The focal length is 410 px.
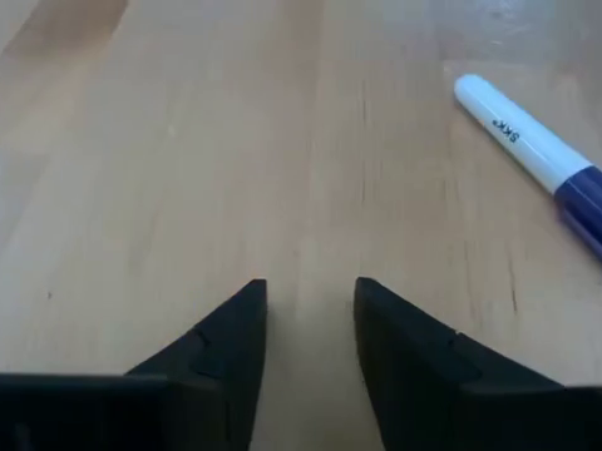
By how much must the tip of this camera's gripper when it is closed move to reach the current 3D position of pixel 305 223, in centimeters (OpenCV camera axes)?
(0.0, -2.1, 0.7)

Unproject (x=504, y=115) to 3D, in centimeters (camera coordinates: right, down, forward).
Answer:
(6.3, -3.4, 13.2)

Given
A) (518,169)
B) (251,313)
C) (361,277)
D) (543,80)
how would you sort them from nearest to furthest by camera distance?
(251,313)
(361,277)
(518,169)
(543,80)

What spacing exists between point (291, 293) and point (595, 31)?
0.512ft

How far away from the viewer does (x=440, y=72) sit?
0.500 ft

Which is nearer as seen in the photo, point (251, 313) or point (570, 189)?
point (251, 313)

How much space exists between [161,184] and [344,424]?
84 millimetres

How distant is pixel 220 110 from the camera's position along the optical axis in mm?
140

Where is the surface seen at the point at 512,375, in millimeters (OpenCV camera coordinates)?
(31, 22, 61)

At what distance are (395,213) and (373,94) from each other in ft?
0.158

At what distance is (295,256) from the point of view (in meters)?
0.112

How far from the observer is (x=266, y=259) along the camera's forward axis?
110 mm

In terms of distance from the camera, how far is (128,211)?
117 mm

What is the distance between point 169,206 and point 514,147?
106 mm

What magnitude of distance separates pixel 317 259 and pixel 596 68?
5.00 inches

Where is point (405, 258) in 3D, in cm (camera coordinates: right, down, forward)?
(2.8, 0.9, 11.3)

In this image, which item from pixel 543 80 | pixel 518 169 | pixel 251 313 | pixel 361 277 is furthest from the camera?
pixel 543 80

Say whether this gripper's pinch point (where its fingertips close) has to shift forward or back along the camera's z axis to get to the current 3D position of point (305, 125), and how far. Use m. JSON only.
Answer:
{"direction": "forward", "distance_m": 0.027}

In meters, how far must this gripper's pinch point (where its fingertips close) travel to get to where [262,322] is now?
0.016

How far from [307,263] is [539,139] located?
3.21 inches

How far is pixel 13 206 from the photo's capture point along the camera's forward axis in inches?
4.67

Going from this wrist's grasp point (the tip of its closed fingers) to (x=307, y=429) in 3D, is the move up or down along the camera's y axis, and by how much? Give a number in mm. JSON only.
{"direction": "down", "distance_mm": 25}

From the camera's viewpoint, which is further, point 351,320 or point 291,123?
point 291,123

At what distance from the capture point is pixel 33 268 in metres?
0.108

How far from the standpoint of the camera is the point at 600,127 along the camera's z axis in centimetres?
13.9

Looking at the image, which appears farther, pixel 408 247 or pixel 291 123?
pixel 291 123

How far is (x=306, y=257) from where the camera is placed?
112 mm
